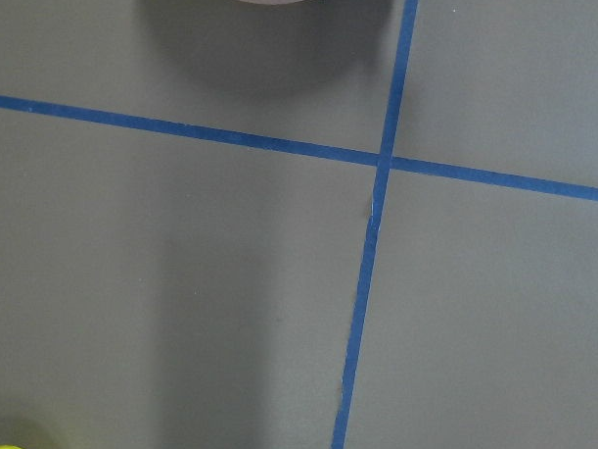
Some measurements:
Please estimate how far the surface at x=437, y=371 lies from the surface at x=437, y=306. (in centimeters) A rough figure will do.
about 5cm
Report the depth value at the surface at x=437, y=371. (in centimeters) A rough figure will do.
about 36cm
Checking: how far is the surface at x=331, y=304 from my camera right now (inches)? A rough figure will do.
about 14in
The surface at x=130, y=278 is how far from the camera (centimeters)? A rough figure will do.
about 37cm
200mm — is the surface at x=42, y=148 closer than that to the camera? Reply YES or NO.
NO
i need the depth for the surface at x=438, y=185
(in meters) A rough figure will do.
about 0.36m
